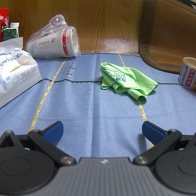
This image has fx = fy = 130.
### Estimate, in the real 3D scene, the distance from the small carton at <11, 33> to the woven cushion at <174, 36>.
Around 21.0 inches

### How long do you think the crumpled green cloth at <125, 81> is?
Around 4.0 inches

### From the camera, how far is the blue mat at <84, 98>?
Around 7.8 inches

